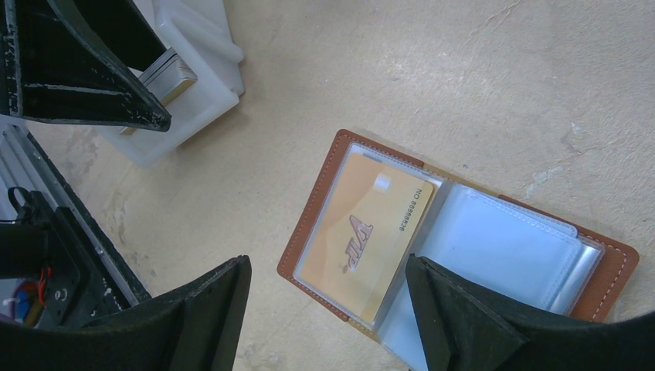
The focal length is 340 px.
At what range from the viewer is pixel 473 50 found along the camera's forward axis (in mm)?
190

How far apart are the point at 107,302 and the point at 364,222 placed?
29.7 cm

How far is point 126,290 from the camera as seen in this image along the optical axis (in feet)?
1.08

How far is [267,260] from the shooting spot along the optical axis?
24.5 centimetres

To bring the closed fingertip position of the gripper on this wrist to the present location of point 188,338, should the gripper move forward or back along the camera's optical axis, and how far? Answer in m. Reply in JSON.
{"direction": "back", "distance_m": 0.066}

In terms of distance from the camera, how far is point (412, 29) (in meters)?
0.21

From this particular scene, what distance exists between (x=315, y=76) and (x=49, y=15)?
154mm

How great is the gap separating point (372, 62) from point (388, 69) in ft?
0.04

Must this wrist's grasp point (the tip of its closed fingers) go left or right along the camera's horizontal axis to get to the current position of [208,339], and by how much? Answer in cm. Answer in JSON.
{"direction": "left", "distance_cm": 3.4}

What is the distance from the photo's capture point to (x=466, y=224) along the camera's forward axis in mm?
168

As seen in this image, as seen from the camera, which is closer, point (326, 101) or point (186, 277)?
point (326, 101)

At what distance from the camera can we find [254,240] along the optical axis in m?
0.25

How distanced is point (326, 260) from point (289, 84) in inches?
5.45

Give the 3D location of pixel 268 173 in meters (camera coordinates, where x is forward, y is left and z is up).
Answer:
(0.256, 0.050, 0.013)

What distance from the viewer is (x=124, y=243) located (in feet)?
1.12

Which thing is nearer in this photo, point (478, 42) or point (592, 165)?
point (592, 165)

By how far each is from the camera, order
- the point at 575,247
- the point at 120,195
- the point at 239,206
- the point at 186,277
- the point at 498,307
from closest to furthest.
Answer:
1. the point at 498,307
2. the point at 575,247
3. the point at 239,206
4. the point at 186,277
5. the point at 120,195

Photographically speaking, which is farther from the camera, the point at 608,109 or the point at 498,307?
the point at 608,109

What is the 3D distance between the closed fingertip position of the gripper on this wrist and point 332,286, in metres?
0.06

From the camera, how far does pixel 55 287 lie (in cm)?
37.1

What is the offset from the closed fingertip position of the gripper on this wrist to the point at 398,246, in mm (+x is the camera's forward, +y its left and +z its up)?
(37, -38, -5)

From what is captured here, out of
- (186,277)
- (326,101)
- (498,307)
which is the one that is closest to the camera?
(498,307)

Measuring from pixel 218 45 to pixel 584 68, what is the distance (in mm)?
244

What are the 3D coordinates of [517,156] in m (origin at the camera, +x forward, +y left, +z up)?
(0.171, -0.095, 0.017)

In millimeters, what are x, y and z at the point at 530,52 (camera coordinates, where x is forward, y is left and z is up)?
(175, -104, 72)

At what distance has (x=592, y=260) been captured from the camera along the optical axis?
0.14m
